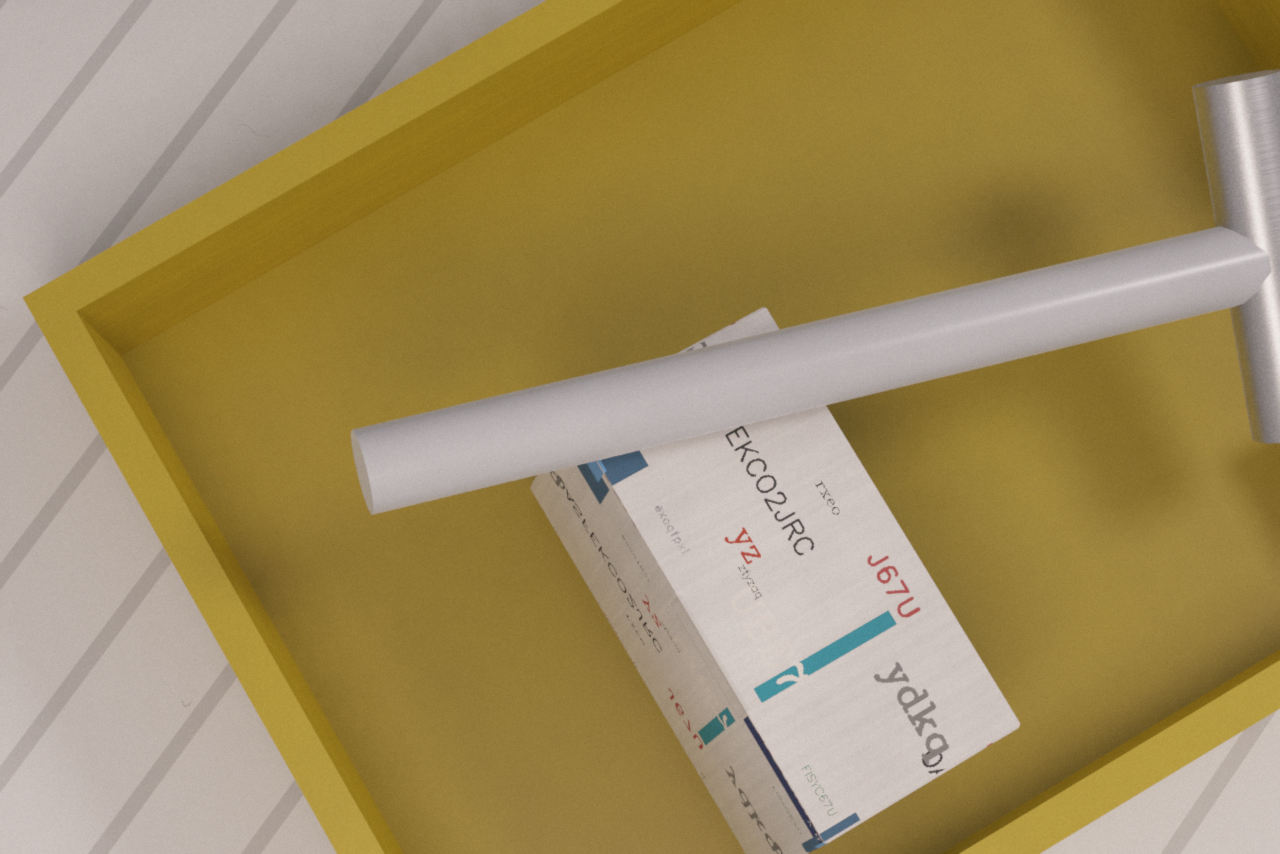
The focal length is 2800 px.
**Question:** Which is closest to the camera between the hammer @ column 888, row 339 and the spot at pixel column 1128, row 50?
**Answer:** hammer @ column 888, row 339

**Question:** Depth of the box @ column 778, row 620 from the viewer, in centimetres? Digits only.
**Answer:** 81.0

**Question:** Please determine how far apart the spot at pixel column 1033, row 556 and the spot at pixel column 386, row 348 are. Measure in centimetres. Digits only.
**Answer:** 22.3

**Question:** what depth is the spot at pixel column 1033, row 556 at
Measure in centimetres. Digits only.
**Answer:** 91.1

**Question:** Tell me which of the spot at pixel column 592, row 429 and the spot at pixel column 547, row 269 sits nearer to the lens.
**Answer:** spot at pixel column 592, row 429

